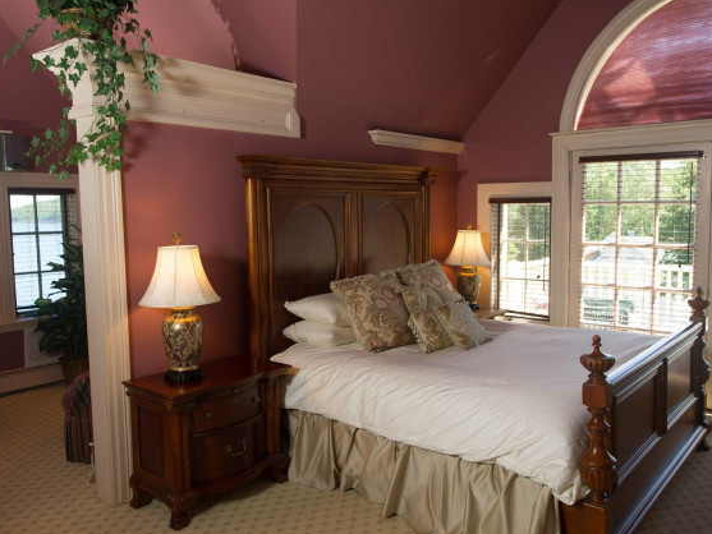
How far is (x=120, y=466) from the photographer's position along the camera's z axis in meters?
3.28

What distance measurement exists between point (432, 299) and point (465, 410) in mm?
1076

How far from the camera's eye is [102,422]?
10.7 feet

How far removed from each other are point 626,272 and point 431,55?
2171 mm

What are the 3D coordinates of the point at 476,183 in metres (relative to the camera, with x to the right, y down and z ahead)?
(1.03, -0.72, 5.55)

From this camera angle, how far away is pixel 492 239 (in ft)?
18.0

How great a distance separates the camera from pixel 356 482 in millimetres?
3361

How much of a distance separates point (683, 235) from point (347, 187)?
7.94 feet

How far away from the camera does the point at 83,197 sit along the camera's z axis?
3.11 meters

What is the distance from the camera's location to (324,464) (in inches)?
136

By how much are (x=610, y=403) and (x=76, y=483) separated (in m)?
2.81

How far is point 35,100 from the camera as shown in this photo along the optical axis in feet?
17.3

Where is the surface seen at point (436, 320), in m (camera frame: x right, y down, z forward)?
(0.45, 0.30, 3.63)

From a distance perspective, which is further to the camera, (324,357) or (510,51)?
(510,51)

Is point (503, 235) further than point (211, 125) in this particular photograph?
Yes

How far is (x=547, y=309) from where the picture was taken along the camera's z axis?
207 inches

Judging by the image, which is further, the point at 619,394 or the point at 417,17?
the point at 417,17

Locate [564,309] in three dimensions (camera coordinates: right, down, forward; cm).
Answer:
(166, 34, 513)

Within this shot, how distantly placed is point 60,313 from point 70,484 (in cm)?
202

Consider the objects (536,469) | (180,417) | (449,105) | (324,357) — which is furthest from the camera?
(449,105)

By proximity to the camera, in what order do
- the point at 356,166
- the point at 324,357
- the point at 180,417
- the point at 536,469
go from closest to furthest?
the point at 536,469
the point at 180,417
the point at 324,357
the point at 356,166

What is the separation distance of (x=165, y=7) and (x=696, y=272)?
3878mm

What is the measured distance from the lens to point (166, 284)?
301cm
